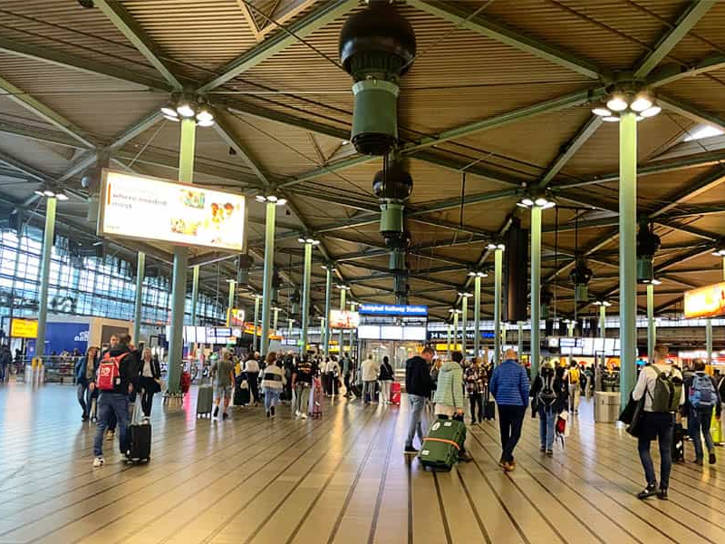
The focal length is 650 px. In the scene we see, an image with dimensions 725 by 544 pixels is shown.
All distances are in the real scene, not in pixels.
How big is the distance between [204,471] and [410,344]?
19.5 metres

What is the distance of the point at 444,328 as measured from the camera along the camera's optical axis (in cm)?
7647

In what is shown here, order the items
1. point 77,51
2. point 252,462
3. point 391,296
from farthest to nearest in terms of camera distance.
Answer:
point 391,296 → point 77,51 → point 252,462

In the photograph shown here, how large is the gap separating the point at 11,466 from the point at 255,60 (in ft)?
29.4

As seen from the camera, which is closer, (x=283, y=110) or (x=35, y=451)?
(x=35, y=451)

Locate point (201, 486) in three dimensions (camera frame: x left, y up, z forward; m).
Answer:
(1.79, -2.38, 7.21)

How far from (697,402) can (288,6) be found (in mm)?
9689

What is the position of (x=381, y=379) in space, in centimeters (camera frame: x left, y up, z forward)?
(-66, -359, 2162)

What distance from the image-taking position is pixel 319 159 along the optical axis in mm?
20855

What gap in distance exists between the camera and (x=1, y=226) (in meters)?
39.8

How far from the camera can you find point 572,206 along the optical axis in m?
24.0

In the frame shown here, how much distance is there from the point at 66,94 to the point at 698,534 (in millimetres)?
16792

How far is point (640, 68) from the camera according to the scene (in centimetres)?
1301

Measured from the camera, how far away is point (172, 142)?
20244 millimetres

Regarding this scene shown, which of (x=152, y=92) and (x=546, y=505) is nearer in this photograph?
(x=546, y=505)

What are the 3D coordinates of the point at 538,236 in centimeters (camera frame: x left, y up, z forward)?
(-595, 121, 2173)

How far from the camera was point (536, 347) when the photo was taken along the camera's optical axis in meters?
20.1

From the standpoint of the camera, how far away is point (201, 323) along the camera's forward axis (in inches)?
2696

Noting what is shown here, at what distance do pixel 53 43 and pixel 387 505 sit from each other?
40.2ft

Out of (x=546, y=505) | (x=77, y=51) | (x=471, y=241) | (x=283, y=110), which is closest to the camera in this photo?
(x=546, y=505)

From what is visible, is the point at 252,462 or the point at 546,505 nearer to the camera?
the point at 546,505

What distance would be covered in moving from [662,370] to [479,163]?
1344 centimetres

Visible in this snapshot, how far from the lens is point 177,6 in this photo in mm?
11989
